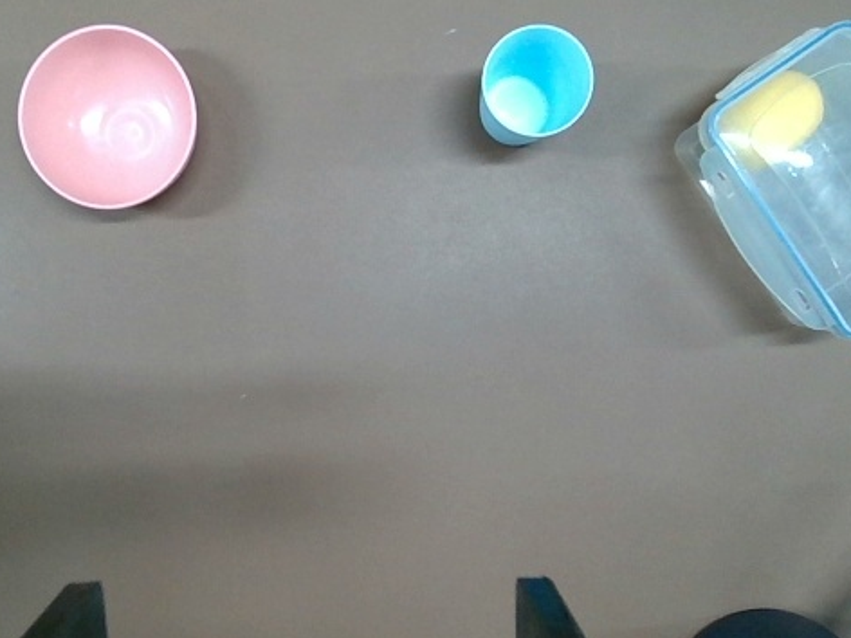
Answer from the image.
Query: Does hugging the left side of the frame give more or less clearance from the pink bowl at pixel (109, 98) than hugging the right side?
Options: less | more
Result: less
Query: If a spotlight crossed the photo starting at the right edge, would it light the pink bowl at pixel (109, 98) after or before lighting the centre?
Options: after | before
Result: after
